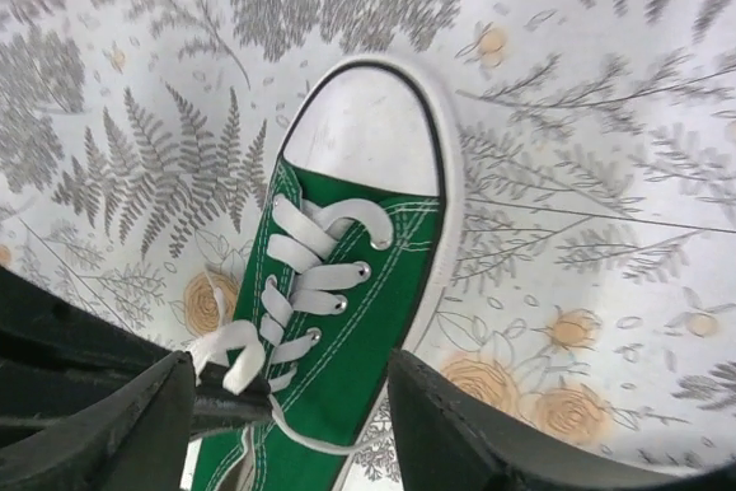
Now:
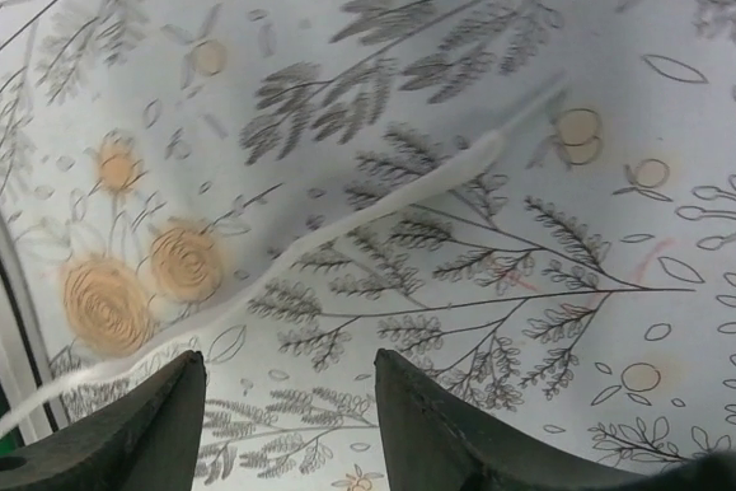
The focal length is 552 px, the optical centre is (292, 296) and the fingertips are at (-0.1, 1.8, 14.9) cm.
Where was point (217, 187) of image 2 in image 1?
[637, 392]
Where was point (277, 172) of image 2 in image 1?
[691, 414]
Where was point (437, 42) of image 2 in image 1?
out of view
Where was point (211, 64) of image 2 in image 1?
[701, 329]
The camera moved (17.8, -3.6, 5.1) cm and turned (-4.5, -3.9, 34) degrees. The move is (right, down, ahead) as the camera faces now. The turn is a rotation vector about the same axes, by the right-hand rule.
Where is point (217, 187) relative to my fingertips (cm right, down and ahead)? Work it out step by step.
Match in image 1: (637, 392)
Lens distortion: small
With the camera's turn undone = (637, 392) rotated by (4.5, 3.9, -34) degrees = (673, 123)
Parallax in x = 673 - 217 = 456 px
Pixels from centre = 673 - 292 = 381 px
Depth = (focal length * move right - pixels from centre * move ahead) / parallax = (552 * 17.8 - 381 * 5.1) / 456 = (9825.6 - 1943.1) / 456 = 7882.5 / 456 = 17.3 cm
Right of the camera = (x - centre x) * depth / focal length = (217 - 292) * 17.3 / 552 = -2.4 cm
Down from the camera = (y - centre y) * depth / focal length = (187 - 296) * 17.3 / 552 = -3.4 cm
From the fingertips = (right, down, depth) - fingertips = (-2.4, -3.4, 17.3) - (-0.1, 1.8, 14.9) = (-2.3, -5.2, 2.4) cm
If I closed now, would that point be between the fingertips? no
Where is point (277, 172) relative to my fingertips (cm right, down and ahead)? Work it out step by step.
Match in image 1: (691, 414)
Lens distortion: small
With the camera's turn undone = (691, 414) rotated by (4.5, 3.9, -34) degrees = (736, 110)
Parallax in x = 736 - 277 = 459 px
Pixels from centre = 736 - 292 = 444 px
Depth = (focal length * move right - pixels from centre * move ahead) / parallax = (552 * 17.8 - 444 * 5.1) / 459 = (9825.6 - 2264.4) / 459 = 7561.2 / 459 = 16.5 cm
Right of the camera = (x - centre x) * depth / focal length = (277 - 292) * 16.5 / 552 = -0.4 cm
Down from the camera = (y - centre y) * depth / focal length = (172 - 296) * 16.5 / 552 = -3.7 cm
From the fingertips = (right, down, depth) - fingertips = (-0.4, -3.7, 16.5) - (-0.1, 1.8, 14.9) = (-0.3, -5.5, 1.6) cm
If I closed now, would that point be between the fingertips? no
